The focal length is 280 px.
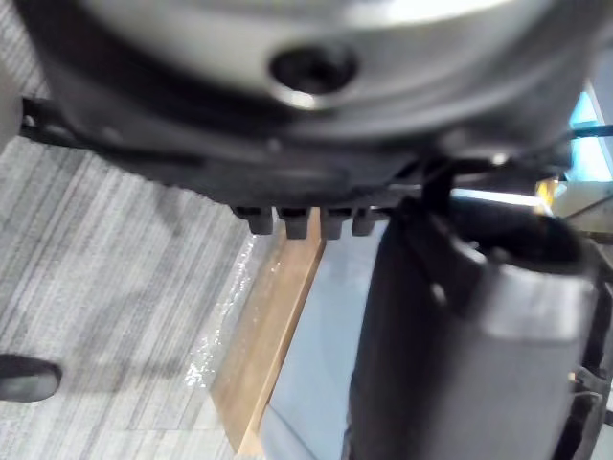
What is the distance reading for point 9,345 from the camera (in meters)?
0.501

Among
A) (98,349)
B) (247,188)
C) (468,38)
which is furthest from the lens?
(98,349)

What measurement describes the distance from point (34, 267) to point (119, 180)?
0.209 m

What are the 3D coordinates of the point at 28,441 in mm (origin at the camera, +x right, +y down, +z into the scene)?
(-583, 392, 547)

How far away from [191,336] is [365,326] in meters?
0.738

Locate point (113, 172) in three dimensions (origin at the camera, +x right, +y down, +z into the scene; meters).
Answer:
(-0.385, -0.134, 0.533)

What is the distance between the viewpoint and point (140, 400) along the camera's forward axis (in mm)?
660

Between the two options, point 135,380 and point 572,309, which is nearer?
point 572,309

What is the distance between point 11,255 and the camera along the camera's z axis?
479mm

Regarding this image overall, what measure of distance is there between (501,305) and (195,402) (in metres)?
0.880

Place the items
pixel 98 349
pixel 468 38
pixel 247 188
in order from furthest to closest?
1. pixel 98 349
2. pixel 247 188
3. pixel 468 38

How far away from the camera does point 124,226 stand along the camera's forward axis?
1.849 ft

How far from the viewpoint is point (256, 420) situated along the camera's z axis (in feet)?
1.799

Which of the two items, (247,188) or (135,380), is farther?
(135,380)

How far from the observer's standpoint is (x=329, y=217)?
111 millimetres

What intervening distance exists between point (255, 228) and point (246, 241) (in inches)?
23.82

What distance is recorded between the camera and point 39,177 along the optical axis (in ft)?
1.567

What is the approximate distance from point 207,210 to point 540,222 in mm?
669

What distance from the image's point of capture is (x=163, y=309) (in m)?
0.642

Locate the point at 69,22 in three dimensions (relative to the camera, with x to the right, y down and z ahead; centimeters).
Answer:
(-3.5, -3.1, 3.8)

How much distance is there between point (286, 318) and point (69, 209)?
43.9 centimetres

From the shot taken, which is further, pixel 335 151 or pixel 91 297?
pixel 91 297

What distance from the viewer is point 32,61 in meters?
0.437
